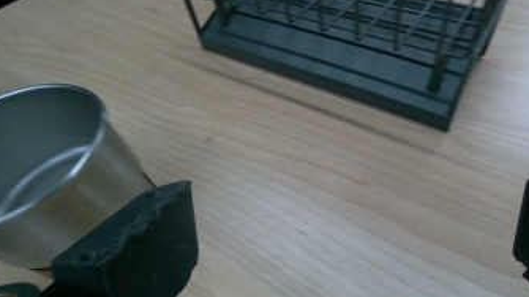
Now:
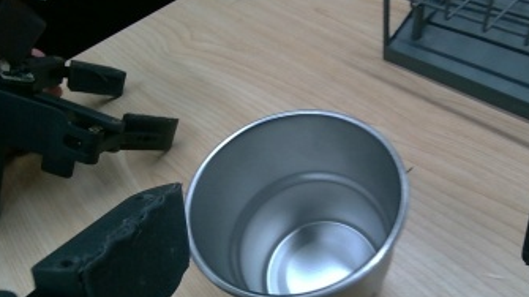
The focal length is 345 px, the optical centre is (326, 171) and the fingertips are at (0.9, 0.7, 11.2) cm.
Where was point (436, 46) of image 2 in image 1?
[241, 32]
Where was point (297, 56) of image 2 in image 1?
[124, 52]
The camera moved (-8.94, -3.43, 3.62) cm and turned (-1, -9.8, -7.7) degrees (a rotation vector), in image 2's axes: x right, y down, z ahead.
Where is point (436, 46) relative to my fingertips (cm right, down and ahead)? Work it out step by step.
Same point in image 1: (241, 32)
Lens distortion: small
Corrected for the turn = (241, 32) rotated by (1, 9.8, 7.7) degrees = (320, 22)
Shift in x = 320 - 436 = -116 px
Pixels from centre = 320 - 326 = -6 px
Depth = (focal length * move right - pixels from centre * move ahead) / shift = (345 * (-8.94) - (-6) * 3.62) / (-116) = (-3084.3 - (-21.72)) / (-116) = -3062.58 / (-116) = 26.4 cm
Right of the camera ~ 8.5 cm
Down from the camera ~ -9.7 cm
Offset = (right, down, depth) - fingertips = (8.5, -9.7, 26.4) - (0.9, 0.7, 11.2) = (7.6, -10.4, 15.2) cm
Between the fingers? no
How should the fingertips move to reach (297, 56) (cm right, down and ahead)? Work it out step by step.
Same point in image 1: (124, 52)
Lens distortion: small
Corrected for the turn = (124, 52) rotated by (1, 9.8, 7.7) degrees = (212, 34)
Shift in x = 212 - 297 = -85 px
Pixels from centre = 212 - 326 = -114 px
Depth = (focal length * move right - pixels from centre * move ahead) / shift = (345 * (-8.94) - (-114) * 3.62) / (-85) = (-3084.3 - (-412.68)) / (-85) = -2671.62 / (-85) = 31.4 cm
Right of the camera = (x - centre x) * depth / focal length = (297 - 326) * 31.4 / 345 = -2.6 cm
Down from the camera = (y - centre y) * depth / focal length = (56 - 171) * 31.4 / 345 = -10.5 cm
Offset = (right, down, depth) - fingertips = (-2.6, -10.5, 31.4) - (0.9, 0.7, 11.2) = (-3.5, -11.2, 20.2) cm
Between the fingers? no
